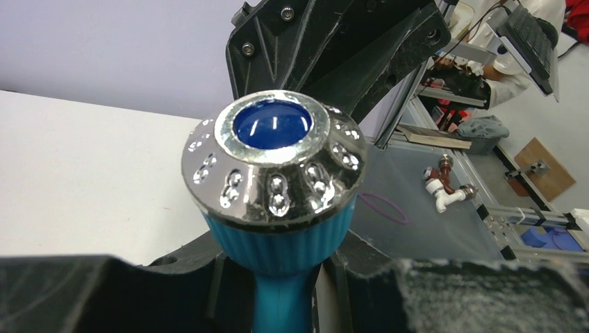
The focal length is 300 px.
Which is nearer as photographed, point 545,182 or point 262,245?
point 262,245

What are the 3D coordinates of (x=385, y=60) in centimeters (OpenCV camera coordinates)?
(4.6, -5.9, 16.0)

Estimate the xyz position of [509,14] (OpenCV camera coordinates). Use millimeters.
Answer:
(411, -303, 581)

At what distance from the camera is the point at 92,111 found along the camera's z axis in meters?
0.722

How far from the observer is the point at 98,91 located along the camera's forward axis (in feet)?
2.506

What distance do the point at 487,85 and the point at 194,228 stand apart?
1437 millimetres

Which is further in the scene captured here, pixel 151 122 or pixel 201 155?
pixel 151 122

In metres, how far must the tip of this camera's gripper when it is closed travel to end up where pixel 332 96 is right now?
0.063

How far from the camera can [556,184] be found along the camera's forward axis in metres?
2.059

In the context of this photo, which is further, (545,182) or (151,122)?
(545,182)

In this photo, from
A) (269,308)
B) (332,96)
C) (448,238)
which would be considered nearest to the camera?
(269,308)

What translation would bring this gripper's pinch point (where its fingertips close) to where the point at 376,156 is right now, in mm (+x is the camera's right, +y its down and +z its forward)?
(220, -54, 679)

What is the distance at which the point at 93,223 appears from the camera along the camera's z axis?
1.689ft

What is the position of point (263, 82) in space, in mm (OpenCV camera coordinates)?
(-18, -44, 152)

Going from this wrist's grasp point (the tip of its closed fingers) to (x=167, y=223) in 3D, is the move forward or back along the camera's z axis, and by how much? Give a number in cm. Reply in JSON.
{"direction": "forward", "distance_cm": 39.4}

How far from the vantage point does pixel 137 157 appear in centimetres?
64.4

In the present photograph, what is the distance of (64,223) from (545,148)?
272.1 cm

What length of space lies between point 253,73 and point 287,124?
10.4 cm

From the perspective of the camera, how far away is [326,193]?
64mm

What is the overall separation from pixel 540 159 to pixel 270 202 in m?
2.745

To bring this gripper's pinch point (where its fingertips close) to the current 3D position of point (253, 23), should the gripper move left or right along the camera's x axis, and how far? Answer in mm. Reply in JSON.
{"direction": "left", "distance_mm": 20}

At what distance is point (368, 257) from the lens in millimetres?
76

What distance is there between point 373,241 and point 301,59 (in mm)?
537

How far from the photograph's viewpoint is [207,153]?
69mm

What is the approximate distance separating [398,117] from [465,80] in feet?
2.379

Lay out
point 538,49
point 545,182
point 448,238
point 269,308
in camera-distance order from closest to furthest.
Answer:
1. point 269,308
2. point 538,49
3. point 448,238
4. point 545,182

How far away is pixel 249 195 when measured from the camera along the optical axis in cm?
6.2
